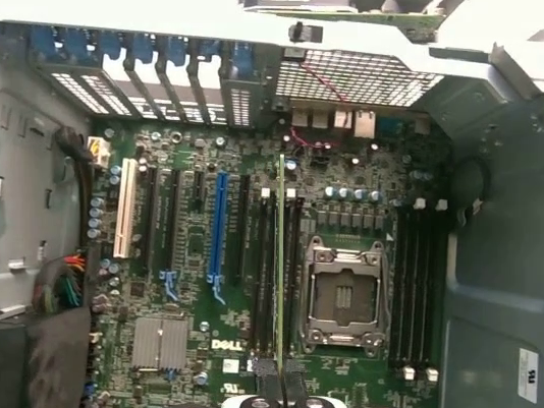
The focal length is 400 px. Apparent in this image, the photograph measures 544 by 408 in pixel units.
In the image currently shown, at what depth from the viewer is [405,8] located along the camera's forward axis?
40.4 cm

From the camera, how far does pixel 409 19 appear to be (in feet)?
1.050

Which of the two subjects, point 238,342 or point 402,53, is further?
point 238,342

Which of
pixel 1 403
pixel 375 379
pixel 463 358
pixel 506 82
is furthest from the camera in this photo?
pixel 375 379

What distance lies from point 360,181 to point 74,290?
0.854ft

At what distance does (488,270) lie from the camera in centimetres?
30.7

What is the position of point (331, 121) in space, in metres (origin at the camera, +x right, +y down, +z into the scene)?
(0.052, -0.072, 0.359)

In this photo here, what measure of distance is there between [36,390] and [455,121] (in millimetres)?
342

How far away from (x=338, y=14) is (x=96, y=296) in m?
0.305

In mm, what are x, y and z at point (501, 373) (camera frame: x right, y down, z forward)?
(159, 118, 275)

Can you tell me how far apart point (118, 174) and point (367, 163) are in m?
0.223

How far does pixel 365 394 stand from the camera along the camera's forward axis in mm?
349

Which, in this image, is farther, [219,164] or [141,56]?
[219,164]

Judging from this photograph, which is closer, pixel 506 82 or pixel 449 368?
pixel 506 82

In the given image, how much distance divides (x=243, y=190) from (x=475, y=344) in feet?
0.733

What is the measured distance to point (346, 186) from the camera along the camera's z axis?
14.45 inches

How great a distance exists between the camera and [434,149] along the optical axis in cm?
37.6

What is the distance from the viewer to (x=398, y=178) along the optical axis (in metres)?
0.371

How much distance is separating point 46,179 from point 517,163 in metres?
0.335

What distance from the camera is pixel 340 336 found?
349mm

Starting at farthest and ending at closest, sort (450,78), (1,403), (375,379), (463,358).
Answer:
(375,379)
(463,358)
(450,78)
(1,403)

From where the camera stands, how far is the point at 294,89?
0.318 metres

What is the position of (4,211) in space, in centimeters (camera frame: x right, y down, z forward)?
(-16.5, 0.4, 24.1)
